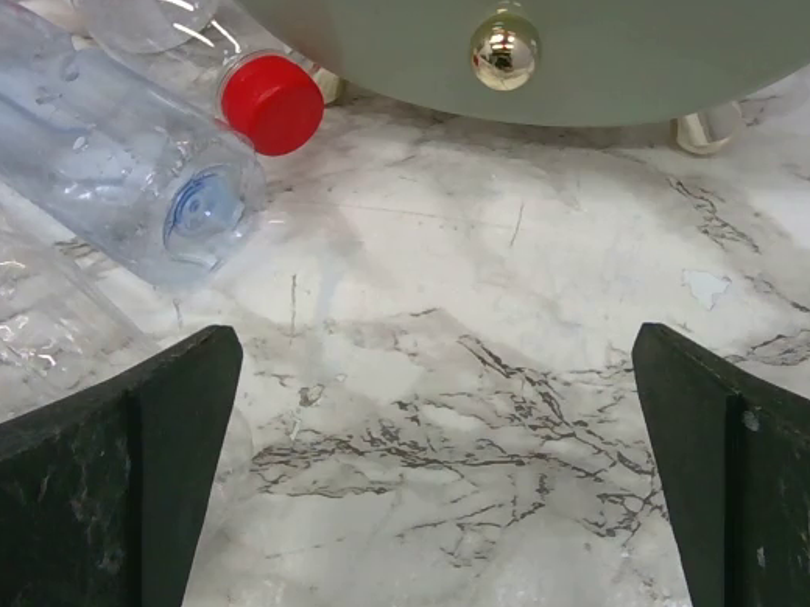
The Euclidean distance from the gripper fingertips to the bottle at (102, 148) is 13 cm.
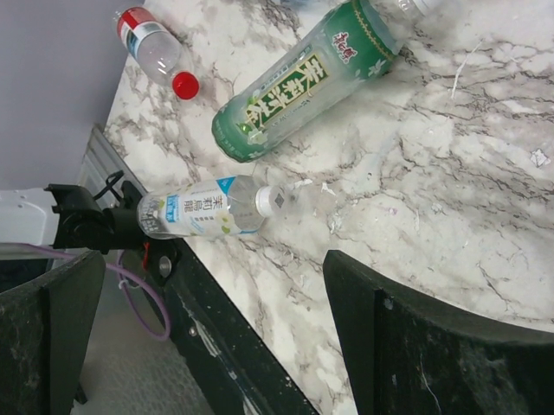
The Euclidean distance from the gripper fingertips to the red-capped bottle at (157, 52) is 43 cm.
